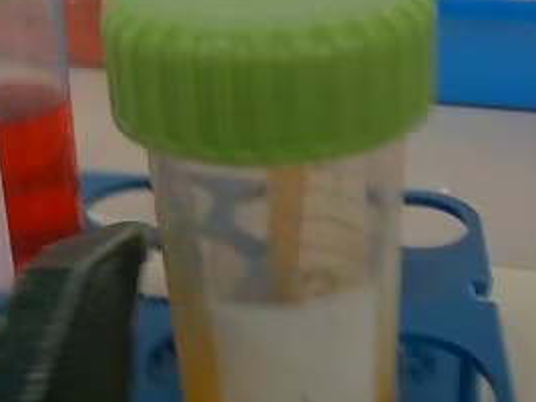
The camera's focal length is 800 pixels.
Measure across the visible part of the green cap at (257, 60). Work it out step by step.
Real size ≈ 3.3 cm
Endpoints: (106, 66), (433, 55)
Size in pixels = √((433 - 106)² + (66 - 55)²) = 327 px
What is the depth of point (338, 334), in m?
0.088
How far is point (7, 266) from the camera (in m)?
0.163
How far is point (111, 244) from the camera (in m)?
0.094
